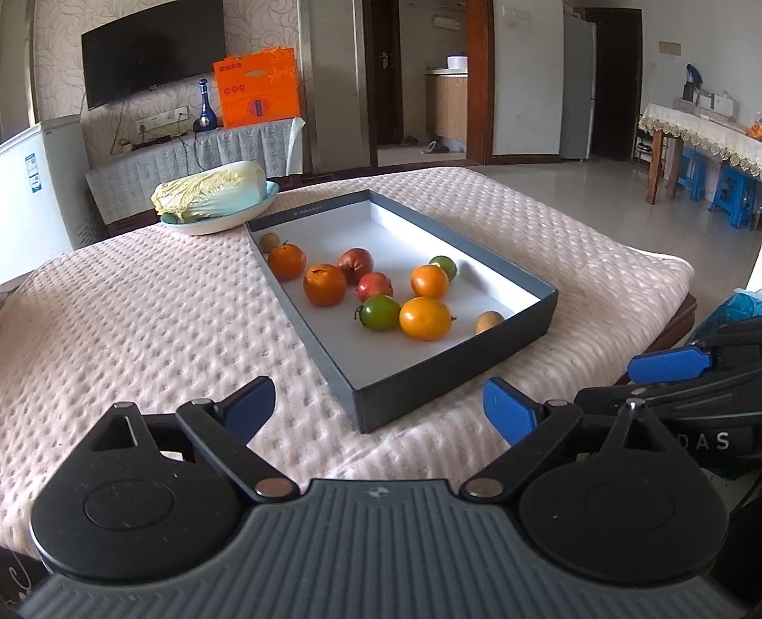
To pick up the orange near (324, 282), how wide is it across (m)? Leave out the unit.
0.038
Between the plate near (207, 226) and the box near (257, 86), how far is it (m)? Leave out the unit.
1.411
